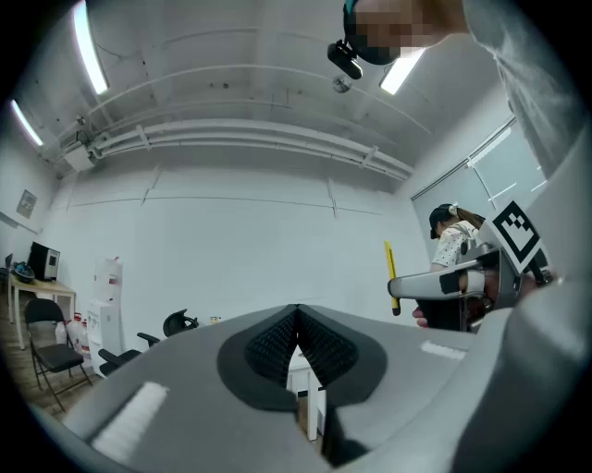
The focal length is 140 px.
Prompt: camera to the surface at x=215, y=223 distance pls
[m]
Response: 1.38

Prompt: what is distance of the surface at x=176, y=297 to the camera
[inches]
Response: 40

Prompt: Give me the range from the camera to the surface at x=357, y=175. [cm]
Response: 227

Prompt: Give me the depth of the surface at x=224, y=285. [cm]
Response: 119

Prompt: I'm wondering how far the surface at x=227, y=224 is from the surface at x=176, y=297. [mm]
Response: 900

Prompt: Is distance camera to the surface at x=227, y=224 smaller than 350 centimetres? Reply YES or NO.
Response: YES

